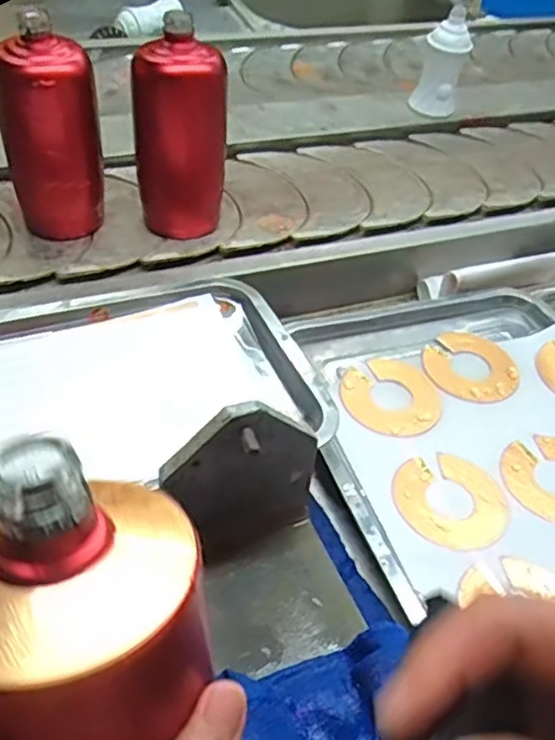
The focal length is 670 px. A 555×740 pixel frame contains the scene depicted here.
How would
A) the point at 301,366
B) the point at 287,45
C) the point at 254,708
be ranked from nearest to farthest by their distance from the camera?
the point at 254,708 → the point at 301,366 → the point at 287,45

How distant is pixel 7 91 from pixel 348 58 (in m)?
0.67

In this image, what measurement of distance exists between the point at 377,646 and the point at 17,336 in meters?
0.33

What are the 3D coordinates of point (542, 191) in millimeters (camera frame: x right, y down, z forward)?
(311, -209, 797)

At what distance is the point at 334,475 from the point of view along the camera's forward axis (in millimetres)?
484

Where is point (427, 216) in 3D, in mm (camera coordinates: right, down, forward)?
(160, -163, 719)

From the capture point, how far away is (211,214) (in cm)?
66.2

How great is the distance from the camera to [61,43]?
554 millimetres

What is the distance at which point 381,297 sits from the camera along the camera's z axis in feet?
2.33

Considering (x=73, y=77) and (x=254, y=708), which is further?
(x=73, y=77)

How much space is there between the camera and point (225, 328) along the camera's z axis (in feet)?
1.76

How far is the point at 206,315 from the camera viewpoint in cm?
54.5

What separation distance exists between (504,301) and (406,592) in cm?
33.7

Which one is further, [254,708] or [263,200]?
[263,200]

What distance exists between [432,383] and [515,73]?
79.7cm

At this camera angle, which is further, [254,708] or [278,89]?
[278,89]

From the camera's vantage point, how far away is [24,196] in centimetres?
61.6

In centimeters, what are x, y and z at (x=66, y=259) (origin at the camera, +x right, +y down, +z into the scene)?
(-19.4, -10.2, 61.9)

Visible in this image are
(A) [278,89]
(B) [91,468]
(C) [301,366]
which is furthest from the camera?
(A) [278,89]

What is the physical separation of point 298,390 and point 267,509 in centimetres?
8.8

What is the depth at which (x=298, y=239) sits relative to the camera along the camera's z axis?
0.68m

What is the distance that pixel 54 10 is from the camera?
111.5cm

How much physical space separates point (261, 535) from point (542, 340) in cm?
33.8
